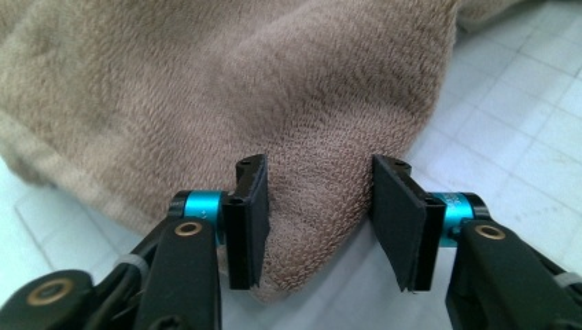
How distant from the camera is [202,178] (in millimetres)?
98

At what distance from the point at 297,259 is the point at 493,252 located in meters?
0.047

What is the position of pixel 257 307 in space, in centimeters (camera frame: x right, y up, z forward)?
(-1.0, -4.4, 9.0)

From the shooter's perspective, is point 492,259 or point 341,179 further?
point 341,179

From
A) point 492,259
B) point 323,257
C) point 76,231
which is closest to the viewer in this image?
point 492,259

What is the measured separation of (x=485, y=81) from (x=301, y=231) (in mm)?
108

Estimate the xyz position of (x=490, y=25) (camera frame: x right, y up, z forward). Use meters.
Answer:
(0.099, 0.068, 0.145)

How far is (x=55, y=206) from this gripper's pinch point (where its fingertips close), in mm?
107

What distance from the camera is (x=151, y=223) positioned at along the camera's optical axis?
0.094 meters

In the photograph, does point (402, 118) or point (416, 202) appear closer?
point (416, 202)

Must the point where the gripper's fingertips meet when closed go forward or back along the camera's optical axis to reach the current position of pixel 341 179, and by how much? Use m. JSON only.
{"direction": "back", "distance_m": 0.021}

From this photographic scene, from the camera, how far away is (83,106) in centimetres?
10.2

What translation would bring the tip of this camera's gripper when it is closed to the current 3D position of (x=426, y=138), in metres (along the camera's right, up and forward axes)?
(0.044, 0.017, 0.006)

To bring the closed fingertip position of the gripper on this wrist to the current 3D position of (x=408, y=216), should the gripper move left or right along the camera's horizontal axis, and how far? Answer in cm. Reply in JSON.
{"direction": "right", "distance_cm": 1.7}

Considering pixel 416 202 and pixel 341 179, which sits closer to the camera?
pixel 416 202

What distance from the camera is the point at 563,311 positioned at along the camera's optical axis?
4.8 centimetres

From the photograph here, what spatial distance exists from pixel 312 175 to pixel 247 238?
32 millimetres

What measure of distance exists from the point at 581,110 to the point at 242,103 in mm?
135

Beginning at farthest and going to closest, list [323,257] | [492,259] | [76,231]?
[76,231]
[323,257]
[492,259]

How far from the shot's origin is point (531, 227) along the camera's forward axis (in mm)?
100

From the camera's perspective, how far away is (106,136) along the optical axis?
0.101m

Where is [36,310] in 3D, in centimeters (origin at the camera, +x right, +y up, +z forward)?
(-4.4, -2.5, 5.1)

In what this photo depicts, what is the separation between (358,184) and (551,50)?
0.122 m

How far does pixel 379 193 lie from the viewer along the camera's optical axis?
0.087 metres

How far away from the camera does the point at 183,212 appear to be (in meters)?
0.077

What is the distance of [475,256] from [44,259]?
0.140m

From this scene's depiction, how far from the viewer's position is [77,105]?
102mm
